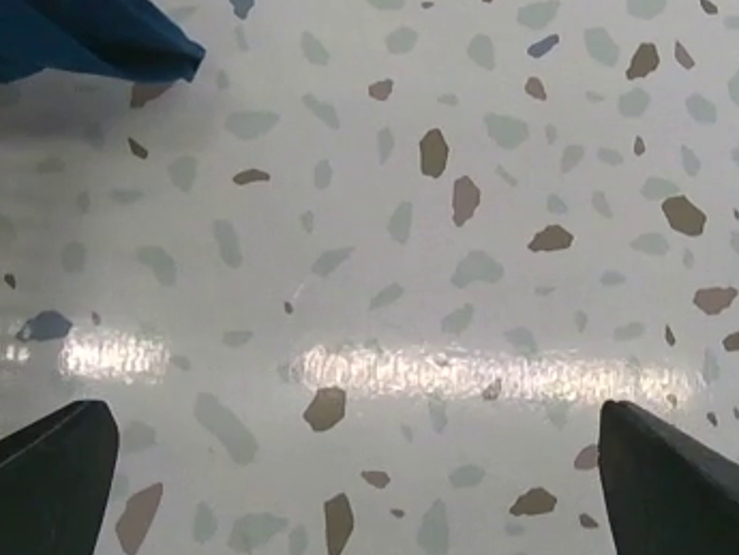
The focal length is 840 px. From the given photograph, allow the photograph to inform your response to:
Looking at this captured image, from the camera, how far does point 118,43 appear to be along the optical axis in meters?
0.259

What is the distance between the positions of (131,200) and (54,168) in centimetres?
3.2

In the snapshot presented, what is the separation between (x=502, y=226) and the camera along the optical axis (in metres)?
0.346

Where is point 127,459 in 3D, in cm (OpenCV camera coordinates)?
(-9.0, 6.8, 31.5)

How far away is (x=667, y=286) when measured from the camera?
0.352 m

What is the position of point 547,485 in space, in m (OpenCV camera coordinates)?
(0.072, 0.084, 0.334)

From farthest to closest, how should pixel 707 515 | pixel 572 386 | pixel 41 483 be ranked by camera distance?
1. pixel 572 386
2. pixel 41 483
3. pixel 707 515

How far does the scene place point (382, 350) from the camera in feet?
1.092

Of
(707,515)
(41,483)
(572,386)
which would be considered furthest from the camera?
(572,386)

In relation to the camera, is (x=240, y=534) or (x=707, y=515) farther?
(x=240, y=534)

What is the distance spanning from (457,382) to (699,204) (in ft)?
0.439

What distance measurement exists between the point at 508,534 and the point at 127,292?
0.580ft

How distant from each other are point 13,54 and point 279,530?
19.0cm

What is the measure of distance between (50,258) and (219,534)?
0.403ft

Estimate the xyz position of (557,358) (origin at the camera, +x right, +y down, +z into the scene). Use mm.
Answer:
(78, 34, 342)

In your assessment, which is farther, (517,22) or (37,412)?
(517,22)

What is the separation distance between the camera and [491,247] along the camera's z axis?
0.345m

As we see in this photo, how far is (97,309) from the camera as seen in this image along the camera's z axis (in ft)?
1.053

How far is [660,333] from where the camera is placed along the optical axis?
34.9 cm

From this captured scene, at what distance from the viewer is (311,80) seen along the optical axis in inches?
13.55

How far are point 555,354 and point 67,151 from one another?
21.1cm

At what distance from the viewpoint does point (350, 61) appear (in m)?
0.348

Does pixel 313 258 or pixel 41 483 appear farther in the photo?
pixel 313 258
